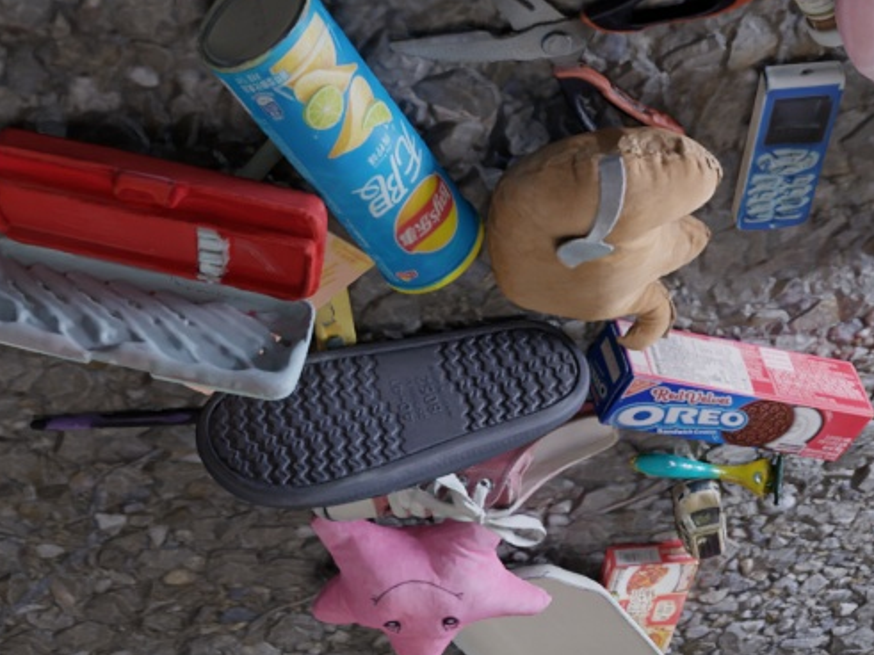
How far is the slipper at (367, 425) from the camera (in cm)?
110.6
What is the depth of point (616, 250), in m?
0.98
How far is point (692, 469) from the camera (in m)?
1.26
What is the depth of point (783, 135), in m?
0.99
